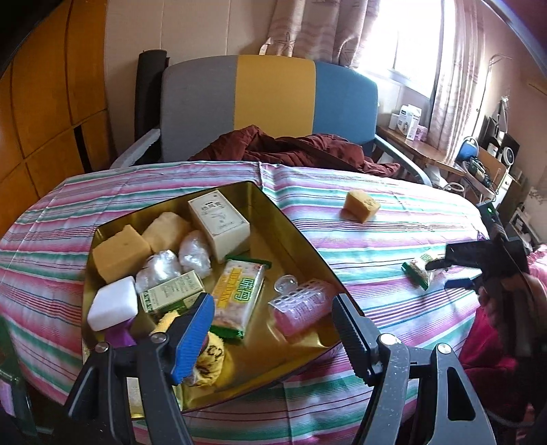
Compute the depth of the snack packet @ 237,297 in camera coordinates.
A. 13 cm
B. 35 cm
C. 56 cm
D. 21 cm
D
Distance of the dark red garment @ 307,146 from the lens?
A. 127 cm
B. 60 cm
B
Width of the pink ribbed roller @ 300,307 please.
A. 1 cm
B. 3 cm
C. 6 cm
C
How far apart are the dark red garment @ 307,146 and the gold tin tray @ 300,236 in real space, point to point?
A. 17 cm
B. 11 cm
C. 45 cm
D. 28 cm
C
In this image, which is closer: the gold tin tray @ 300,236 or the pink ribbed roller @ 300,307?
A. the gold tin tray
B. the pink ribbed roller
B
